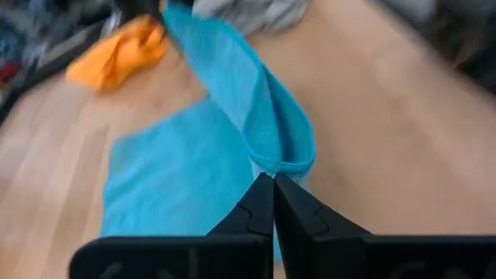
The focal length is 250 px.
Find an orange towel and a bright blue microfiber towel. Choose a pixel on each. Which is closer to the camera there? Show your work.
Orange towel: at (132, 50), depth ≈ 39.9 cm
Bright blue microfiber towel: at (188, 163), depth ≈ 25.3 cm
Compare the depths: 25.3 < 39.9
Closer to the camera: bright blue microfiber towel
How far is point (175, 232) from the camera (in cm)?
21.5
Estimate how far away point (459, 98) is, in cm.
18.0
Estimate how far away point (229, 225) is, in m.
0.063
